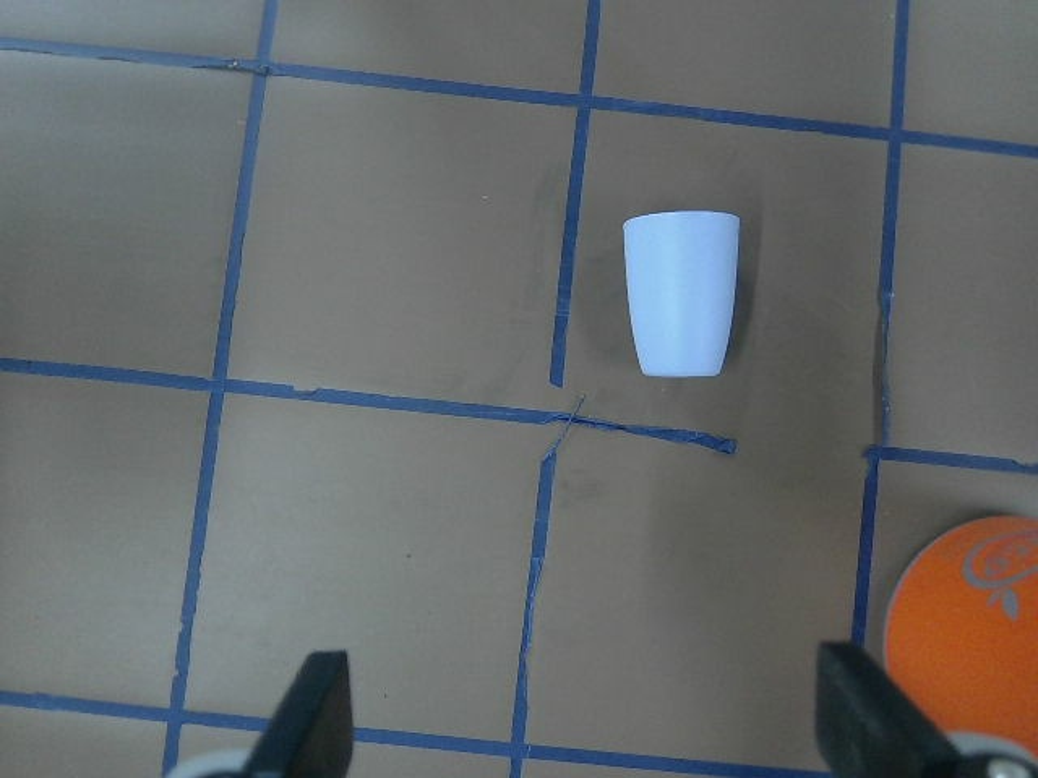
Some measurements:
> Before I go further, how long is the cup at pixel [678, 252] in centimeters?
10.7
> From this vantage point, how far off is the cup at pixel [678, 252] in centimeters?
48.7
> Edge to edge, how wide is the cup at pixel [678, 252] in centimeters?
6.9
